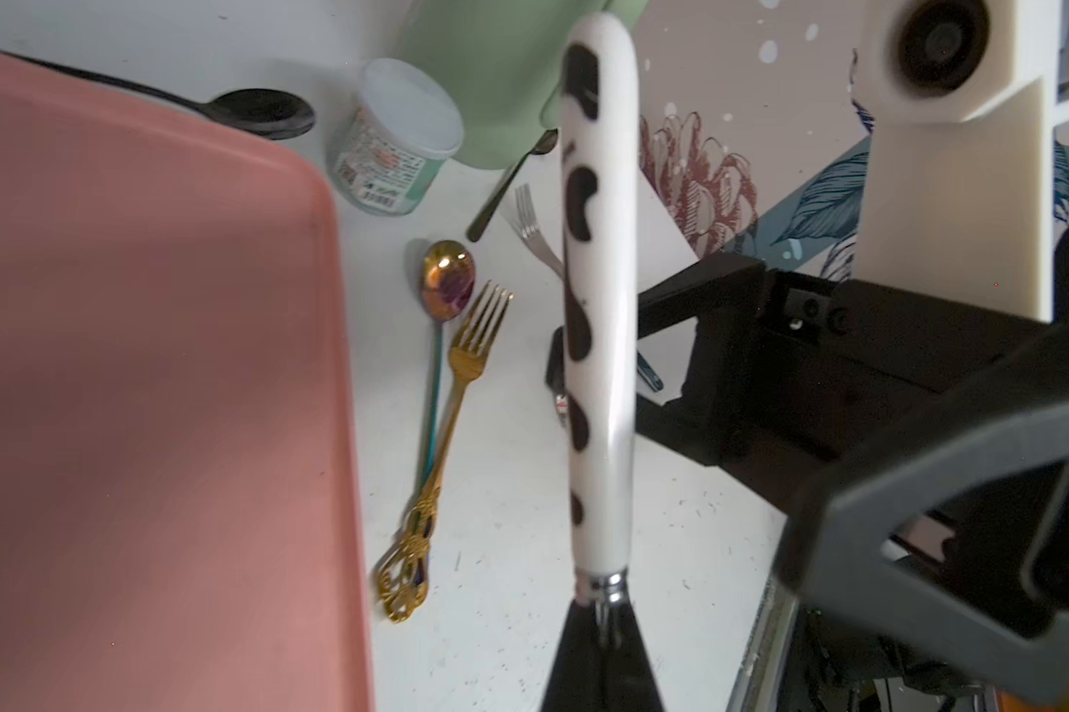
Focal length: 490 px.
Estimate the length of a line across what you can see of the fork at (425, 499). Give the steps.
True size ≈ 21.1 cm
Endpoints: (390, 619), (489, 282)
Size in the image = sqrt((489 - 390)^2 + (619 - 282)^2) = 351 px
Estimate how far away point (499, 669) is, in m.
0.260
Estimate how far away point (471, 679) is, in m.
0.248
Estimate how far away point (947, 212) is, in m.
0.127
